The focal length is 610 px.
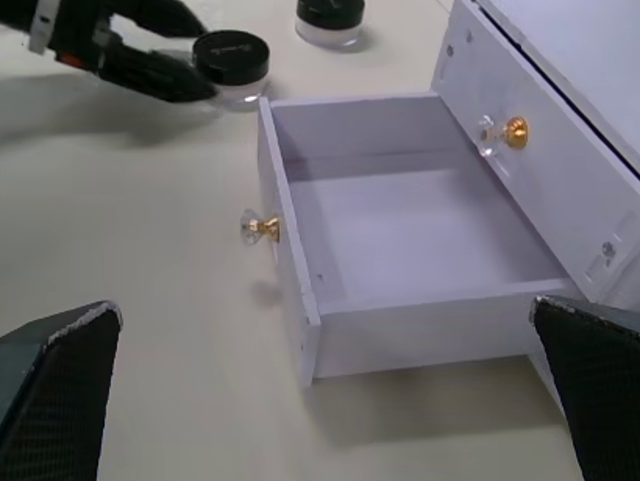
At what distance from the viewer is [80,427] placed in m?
0.08

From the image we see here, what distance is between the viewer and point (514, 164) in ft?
0.89

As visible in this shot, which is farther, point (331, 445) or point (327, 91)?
point (327, 91)

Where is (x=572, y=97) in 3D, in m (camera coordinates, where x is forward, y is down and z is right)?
(0.245, -0.055, 0.097)

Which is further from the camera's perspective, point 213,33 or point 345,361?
point 213,33

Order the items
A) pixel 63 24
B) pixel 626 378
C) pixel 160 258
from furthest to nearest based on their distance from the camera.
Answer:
pixel 63 24 > pixel 160 258 > pixel 626 378

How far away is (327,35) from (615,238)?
0.32 m

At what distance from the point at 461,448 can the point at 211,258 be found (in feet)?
0.50

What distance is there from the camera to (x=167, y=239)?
1.064ft

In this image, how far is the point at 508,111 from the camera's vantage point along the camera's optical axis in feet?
0.90

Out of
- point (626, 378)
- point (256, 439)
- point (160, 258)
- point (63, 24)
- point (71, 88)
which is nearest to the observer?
point (626, 378)

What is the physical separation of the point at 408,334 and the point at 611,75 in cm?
13.0

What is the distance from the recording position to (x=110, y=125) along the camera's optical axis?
15.22 inches

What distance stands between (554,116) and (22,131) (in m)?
0.31

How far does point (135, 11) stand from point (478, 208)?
0.27m

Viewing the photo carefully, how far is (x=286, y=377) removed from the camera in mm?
275

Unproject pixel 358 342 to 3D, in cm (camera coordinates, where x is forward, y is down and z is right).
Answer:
(25.0, 4.2, 1.5)

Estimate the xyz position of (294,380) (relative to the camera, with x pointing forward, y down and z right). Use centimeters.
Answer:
(27.5, 6.3, -1.2)

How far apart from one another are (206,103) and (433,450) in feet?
0.88

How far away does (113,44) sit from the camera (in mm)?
374

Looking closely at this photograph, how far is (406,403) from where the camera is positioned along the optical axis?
274 millimetres

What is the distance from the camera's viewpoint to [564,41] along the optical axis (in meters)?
0.27
